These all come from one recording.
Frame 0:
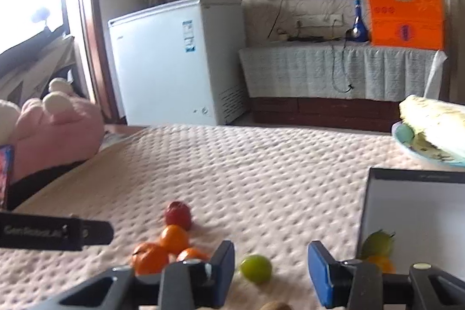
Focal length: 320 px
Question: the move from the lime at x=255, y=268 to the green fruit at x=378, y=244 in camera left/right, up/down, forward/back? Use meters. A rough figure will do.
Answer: Right: 0.11 m; up: 0.02 m; forward: 0.00 m.

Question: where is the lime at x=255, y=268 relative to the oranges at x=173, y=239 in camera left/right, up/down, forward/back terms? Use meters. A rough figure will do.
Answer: Right: 0.09 m; down: 0.01 m; back: 0.04 m.

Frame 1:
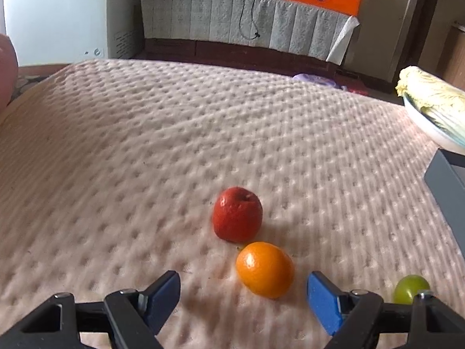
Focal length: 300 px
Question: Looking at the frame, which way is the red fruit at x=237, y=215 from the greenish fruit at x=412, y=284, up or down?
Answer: Up.

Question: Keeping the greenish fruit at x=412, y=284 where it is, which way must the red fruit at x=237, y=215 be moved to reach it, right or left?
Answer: Right.

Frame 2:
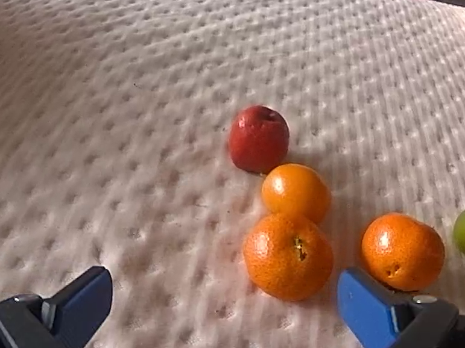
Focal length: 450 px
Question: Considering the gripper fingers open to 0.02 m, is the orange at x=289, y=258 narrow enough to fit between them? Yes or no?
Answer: No.

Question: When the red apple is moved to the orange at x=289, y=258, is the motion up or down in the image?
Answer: Down.

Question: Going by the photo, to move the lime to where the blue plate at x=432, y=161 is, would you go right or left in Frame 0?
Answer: Right.

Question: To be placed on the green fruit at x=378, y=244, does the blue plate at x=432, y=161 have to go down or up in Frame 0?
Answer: Down.

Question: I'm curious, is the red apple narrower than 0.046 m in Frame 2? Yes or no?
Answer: Yes.

